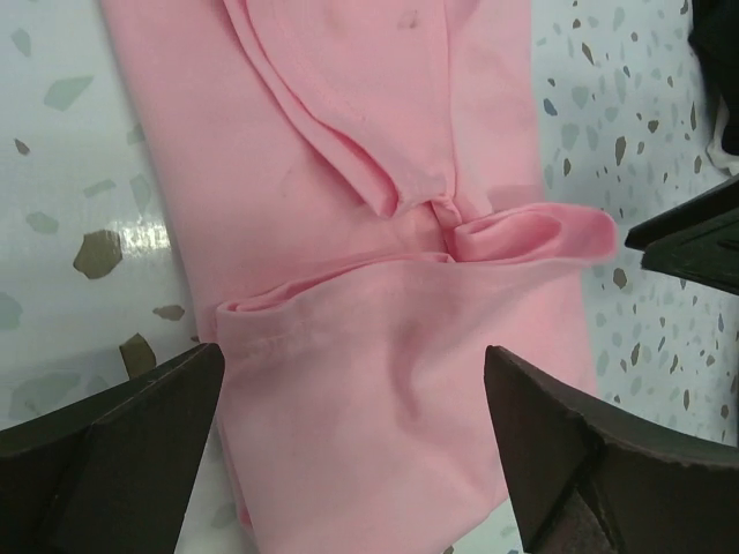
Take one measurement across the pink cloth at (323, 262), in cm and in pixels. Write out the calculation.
Physical size ≈ 17.6 cm
Endpoints: (194, 297), (545, 203)
Size in the image = √((545 − 194)² + (297 − 203)²) = 363 px
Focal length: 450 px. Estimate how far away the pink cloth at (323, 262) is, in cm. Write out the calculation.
Depth = focal length × physical size / size in the image = 450 × 17.6 / 363 = 21.8 cm
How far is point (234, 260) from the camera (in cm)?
18.8
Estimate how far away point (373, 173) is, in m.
0.208
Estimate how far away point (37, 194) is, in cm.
15.4
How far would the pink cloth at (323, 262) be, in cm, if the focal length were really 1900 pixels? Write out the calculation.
Depth = focal length × physical size / size in the image = 1900 × 17.6 / 363 = 92.1 cm
